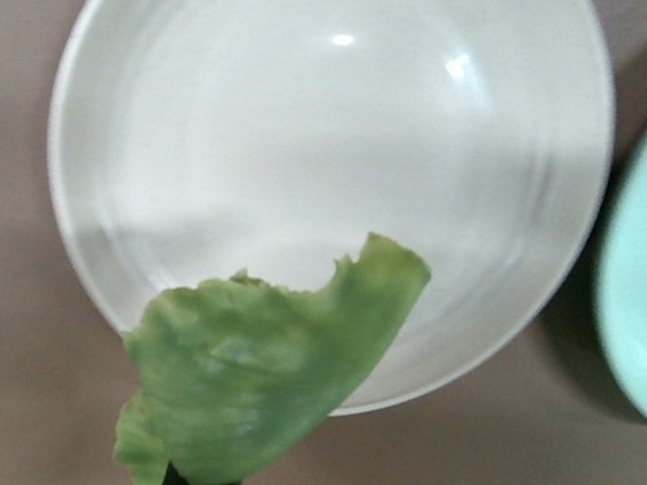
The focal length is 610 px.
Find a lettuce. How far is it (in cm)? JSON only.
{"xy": [258, 369], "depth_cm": 13.2}
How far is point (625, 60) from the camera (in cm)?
23.6
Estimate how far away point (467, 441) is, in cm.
28.8
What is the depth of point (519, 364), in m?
0.276
